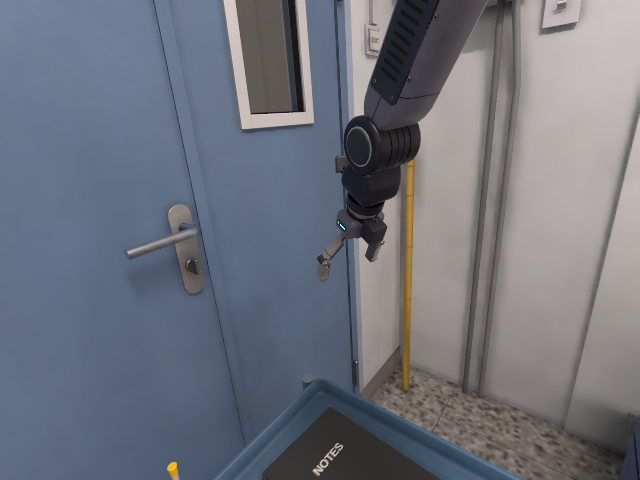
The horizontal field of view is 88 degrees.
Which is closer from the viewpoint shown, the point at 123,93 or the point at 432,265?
the point at 123,93

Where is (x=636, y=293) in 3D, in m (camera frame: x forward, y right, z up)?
(1.049, 1.002, -0.169)

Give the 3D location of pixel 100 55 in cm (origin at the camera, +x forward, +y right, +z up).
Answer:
(52.1, -34.5, 29.0)

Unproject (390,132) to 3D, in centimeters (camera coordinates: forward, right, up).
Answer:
(31.2, 6.6, 10.1)

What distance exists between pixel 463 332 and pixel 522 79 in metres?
1.02

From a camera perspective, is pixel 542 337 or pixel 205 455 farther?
pixel 542 337

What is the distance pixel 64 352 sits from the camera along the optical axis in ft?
1.79

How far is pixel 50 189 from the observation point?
498 millimetres

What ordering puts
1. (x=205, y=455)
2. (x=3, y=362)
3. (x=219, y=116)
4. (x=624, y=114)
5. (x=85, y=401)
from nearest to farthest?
(x=3, y=362) < (x=85, y=401) < (x=219, y=116) < (x=205, y=455) < (x=624, y=114)

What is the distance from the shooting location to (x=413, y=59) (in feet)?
0.82

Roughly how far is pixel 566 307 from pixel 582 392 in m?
0.34

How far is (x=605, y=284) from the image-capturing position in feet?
3.58

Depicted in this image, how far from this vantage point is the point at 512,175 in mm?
1179

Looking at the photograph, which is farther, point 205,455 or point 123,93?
point 205,455

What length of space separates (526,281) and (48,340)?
1.42 metres

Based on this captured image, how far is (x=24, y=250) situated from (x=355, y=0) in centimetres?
105.3

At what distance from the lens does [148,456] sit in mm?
697

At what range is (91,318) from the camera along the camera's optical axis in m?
0.57

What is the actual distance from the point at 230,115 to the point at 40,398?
0.61 metres

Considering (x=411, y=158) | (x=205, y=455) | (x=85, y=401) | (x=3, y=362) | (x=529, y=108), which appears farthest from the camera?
(x=529, y=108)

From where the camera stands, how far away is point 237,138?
29.47 inches

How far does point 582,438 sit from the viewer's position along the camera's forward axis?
4.236 ft

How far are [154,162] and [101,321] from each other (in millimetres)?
299
